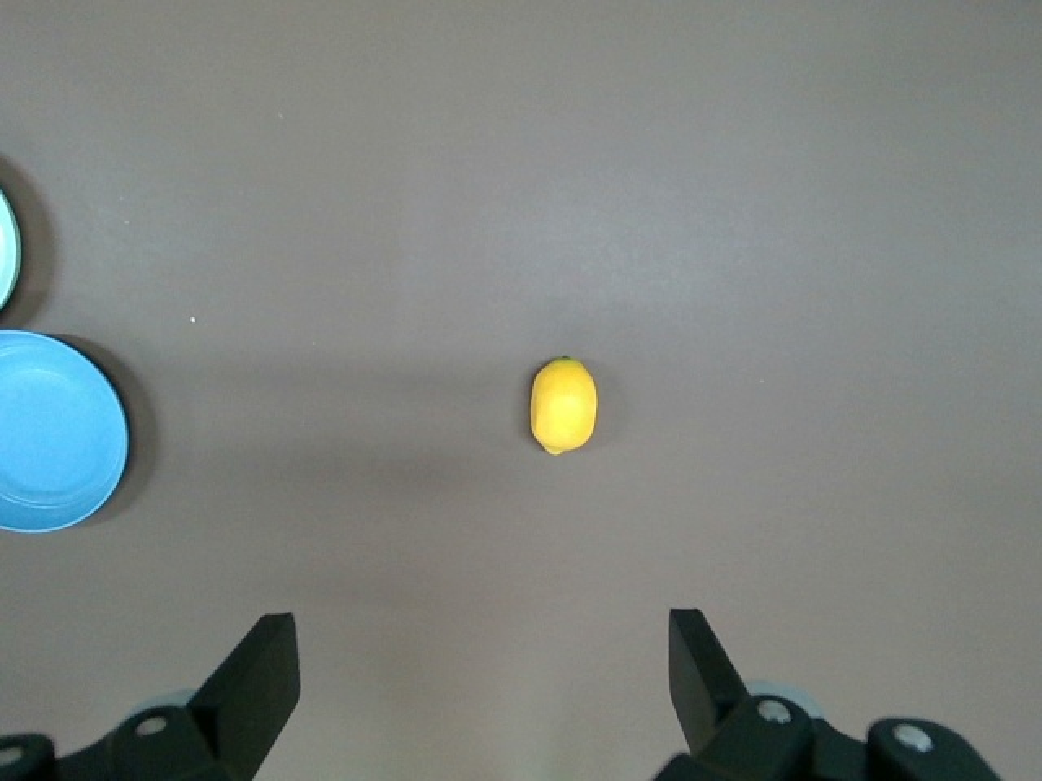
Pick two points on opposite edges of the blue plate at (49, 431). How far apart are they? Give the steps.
Physical size ≈ 18.1 cm
Edges: (65, 342), (65, 527)
Apparent size = 527 - 342 = 185 px
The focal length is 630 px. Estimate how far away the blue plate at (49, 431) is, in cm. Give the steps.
Distance from the camera = focal length · physical size / apparent size = 630 · 18.1 / 185 = 61.6 cm
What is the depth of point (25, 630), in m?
0.652
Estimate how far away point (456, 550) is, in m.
0.643
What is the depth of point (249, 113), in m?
0.577
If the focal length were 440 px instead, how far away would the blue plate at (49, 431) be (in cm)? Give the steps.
Distance from the camera = focal length · physical size / apparent size = 440 · 18.1 / 185 = 43.0 cm
